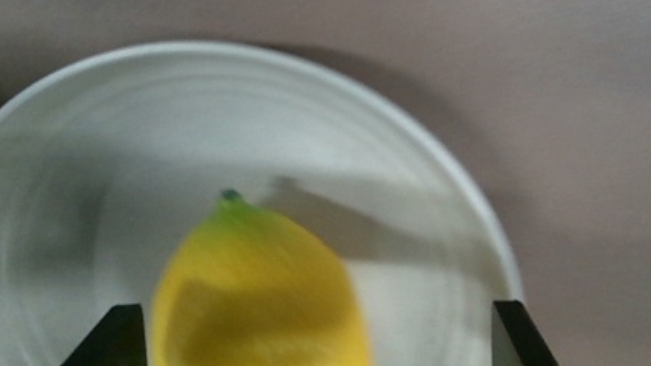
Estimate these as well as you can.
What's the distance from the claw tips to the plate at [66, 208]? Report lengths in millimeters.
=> approx 96 millimeters
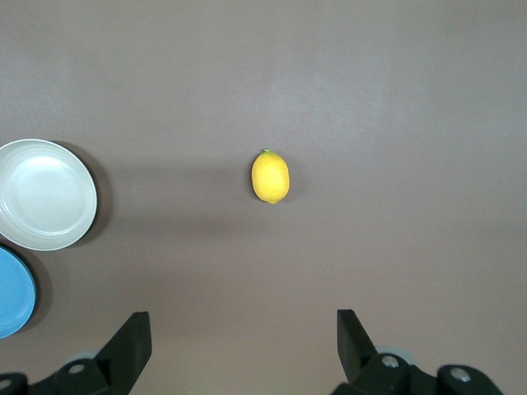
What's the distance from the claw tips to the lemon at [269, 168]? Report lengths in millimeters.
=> approx 377 millimeters
